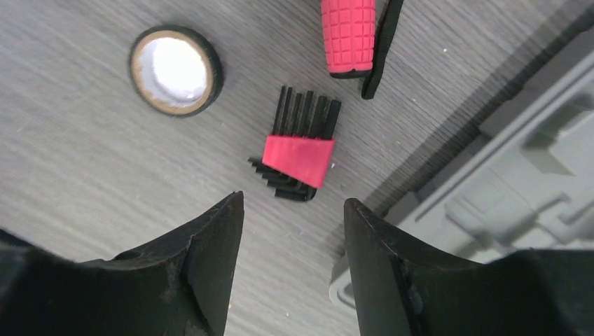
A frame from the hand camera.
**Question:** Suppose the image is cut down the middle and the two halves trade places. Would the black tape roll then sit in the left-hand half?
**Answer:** no

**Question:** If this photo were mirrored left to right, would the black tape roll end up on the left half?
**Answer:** no

